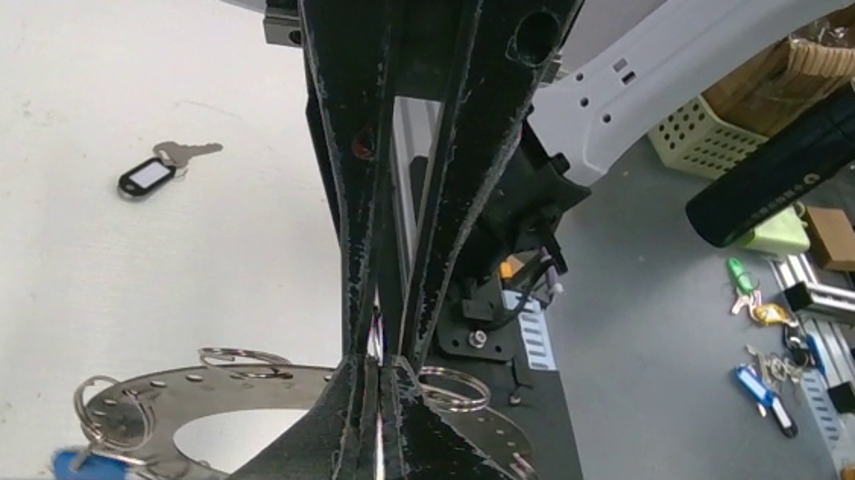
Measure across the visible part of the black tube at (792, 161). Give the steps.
Physical span ≈ 6.6 cm
Endpoints: (775, 135), (810, 189)
Span in pixels = √((810 − 775)² + (189 − 135)²) = 64 px
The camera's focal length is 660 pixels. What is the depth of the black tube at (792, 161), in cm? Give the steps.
Depth = focal length × physical span ÷ span in pixels = 660 × 6.6 ÷ 64 = 68.1 cm
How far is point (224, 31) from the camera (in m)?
0.586
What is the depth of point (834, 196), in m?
3.191
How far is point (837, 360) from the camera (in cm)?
75.7
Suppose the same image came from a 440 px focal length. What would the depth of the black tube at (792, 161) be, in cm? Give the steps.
Depth = focal length × physical span ÷ span in pixels = 440 × 6.6 ÷ 64 = 45.4 cm
